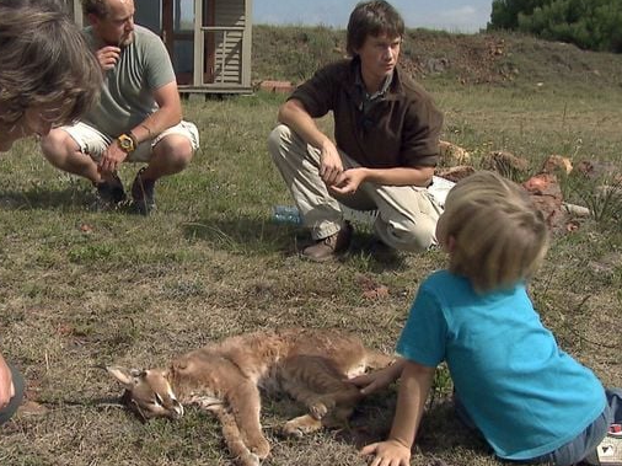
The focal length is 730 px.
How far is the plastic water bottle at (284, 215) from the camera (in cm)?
547.7
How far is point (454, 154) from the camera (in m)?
7.68
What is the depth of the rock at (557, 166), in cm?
698.0
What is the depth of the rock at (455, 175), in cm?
629.3
